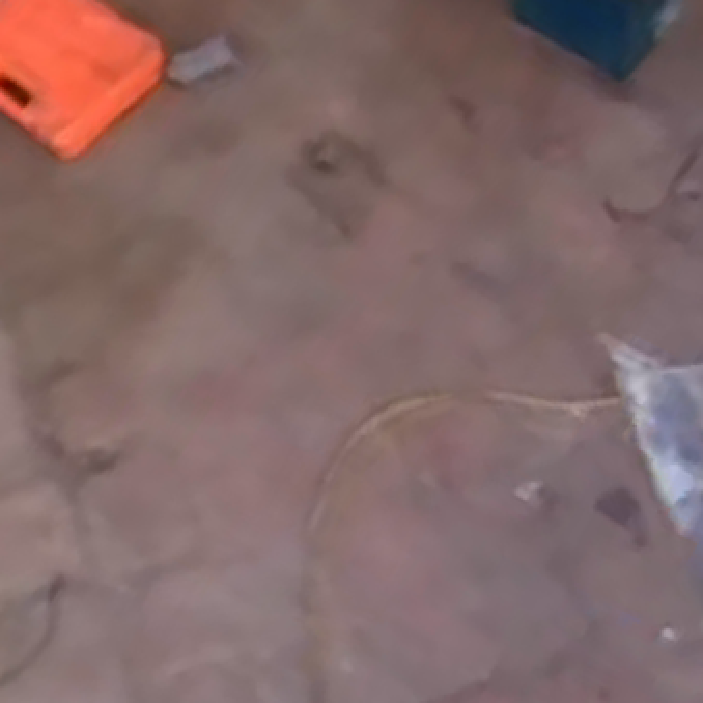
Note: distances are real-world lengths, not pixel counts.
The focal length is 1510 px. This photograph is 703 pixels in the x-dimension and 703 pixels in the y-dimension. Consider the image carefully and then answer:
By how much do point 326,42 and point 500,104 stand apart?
0.761 feet

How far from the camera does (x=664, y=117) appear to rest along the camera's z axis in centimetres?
185.7

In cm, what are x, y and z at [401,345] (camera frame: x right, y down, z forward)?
(5.6, -0.7, 171.9)

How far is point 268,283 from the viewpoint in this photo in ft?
5.93

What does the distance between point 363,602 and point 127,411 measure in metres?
0.35

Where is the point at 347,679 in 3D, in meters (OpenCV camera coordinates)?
(-0.004, 0.338, 1.554)

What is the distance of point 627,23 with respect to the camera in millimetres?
1870

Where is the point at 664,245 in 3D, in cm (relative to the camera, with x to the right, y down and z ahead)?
(36.8, -12.4, 178.4)

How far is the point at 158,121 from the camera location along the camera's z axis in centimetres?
189.5

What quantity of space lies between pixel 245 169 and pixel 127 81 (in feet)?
0.66

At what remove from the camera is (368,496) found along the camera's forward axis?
1.65 metres

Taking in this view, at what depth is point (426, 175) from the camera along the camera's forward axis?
1.82 m

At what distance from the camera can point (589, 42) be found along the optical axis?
187.7 cm

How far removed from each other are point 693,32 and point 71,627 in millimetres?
1039

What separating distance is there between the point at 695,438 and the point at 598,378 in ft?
4.26

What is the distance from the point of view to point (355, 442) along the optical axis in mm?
1676

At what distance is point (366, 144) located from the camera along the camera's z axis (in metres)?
1.83
